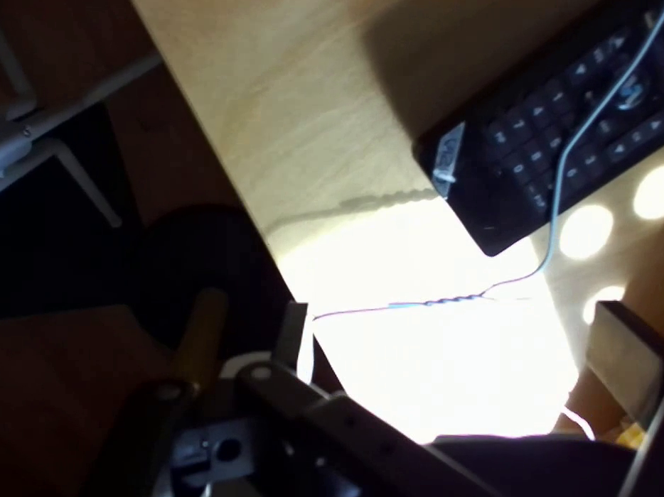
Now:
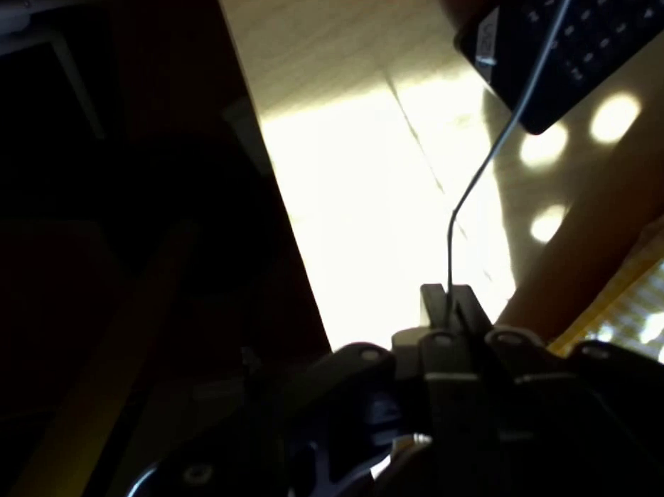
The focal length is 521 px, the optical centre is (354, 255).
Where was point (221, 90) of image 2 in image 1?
hidden
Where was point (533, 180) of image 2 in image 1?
[582, 267]
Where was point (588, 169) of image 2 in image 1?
[640, 245]
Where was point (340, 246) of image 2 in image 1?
[387, 366]
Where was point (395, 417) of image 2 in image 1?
on the gripper
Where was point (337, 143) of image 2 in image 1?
[367, 269]
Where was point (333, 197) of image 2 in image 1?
[371, 321]
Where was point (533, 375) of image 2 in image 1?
on the gripper
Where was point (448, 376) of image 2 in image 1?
on the gripper
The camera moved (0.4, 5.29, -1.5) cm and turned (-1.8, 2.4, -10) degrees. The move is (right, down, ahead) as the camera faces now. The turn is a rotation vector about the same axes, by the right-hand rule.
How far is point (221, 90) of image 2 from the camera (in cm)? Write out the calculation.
In image 1: hidden, so can't triangulate
Estimated depth ≈ 96.3 cm
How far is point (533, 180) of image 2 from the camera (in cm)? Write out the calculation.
In image 1: (582, 267)
Lens distortion: small
With the camera's turn undone = (582, 267) rotated by (1.8, -2.4, 10) degrees = (552, 287)
Shift in y = 287 − 180 = 107 px
Pixels from centre = 287 − 255 = 32 px
Depth = (focal length × move down − pixels from centre × move ahead) ÷ shift = (521 × 5.29 − 32 × (-1.5)) ÷ 107 = (2756.09 − (-48)) ÷ 107 = 2804.09 ÷ 107 = 26.2 cm
